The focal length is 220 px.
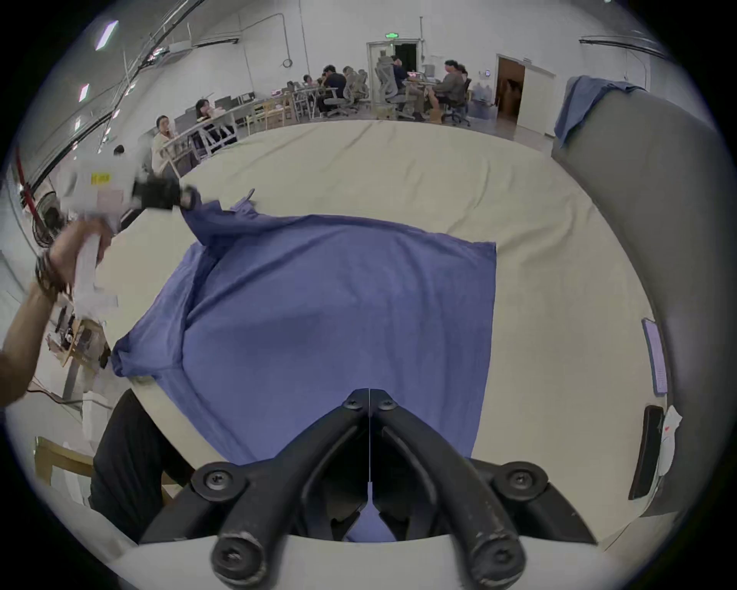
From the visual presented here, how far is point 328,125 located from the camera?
93.5cm

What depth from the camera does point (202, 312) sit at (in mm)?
274

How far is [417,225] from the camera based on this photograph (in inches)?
14.11

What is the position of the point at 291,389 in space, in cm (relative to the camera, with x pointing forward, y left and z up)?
(21.5, 8.4, -10.3)

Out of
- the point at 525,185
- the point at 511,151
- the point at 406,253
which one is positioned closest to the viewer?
the point at 406,253

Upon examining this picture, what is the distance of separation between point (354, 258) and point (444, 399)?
0.225 meters

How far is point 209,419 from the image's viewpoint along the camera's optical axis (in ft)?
0.613

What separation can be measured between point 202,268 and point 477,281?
0.453 m

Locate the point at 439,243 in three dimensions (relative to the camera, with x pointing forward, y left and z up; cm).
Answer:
(32.5, -11.1, 8.1)

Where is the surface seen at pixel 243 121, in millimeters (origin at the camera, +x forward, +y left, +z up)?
(3561, 3016, 4185)

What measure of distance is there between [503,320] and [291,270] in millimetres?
306

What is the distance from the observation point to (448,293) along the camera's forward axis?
0.275 meters

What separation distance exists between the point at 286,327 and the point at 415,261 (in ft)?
0.644

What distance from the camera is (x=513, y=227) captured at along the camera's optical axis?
0.351 metres

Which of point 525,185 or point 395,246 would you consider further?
point 525,185

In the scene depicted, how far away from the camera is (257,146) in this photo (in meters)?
0.846

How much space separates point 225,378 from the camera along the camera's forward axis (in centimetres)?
22.0

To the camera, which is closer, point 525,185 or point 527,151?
point 525,185

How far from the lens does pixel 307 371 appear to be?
0.743 ft

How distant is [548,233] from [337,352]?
464 millimetres

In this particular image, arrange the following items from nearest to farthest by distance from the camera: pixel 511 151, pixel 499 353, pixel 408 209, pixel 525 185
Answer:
pixel 499 353 < pixel 408 209 < pixel 525 185 < pixel 511 151

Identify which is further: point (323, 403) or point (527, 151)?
point (527, 151)

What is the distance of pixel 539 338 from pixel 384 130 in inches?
38.76
